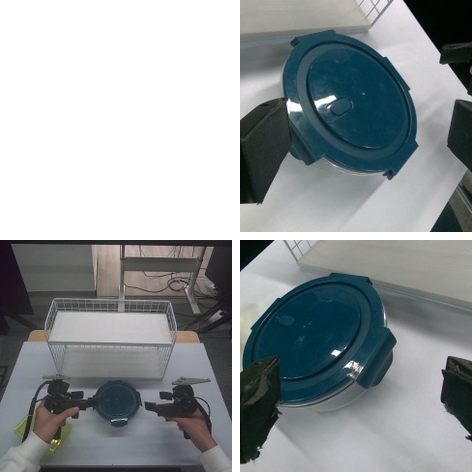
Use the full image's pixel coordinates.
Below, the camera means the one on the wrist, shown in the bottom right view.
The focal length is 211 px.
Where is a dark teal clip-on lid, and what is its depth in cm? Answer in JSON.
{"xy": [317, 338], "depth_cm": 18.6}
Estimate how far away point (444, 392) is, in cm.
9.2
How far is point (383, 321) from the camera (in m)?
0.172
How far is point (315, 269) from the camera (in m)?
0.370
